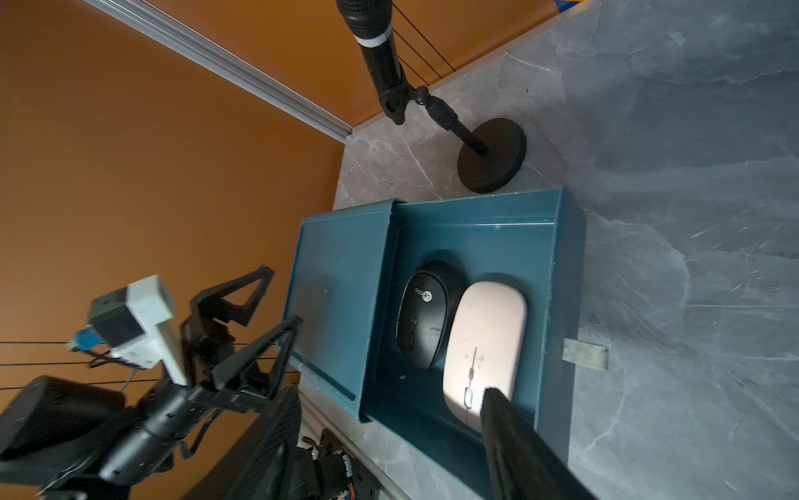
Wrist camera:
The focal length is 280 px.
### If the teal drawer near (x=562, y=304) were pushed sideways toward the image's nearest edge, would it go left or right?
right

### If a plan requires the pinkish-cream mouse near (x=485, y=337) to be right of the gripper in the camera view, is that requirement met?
yes

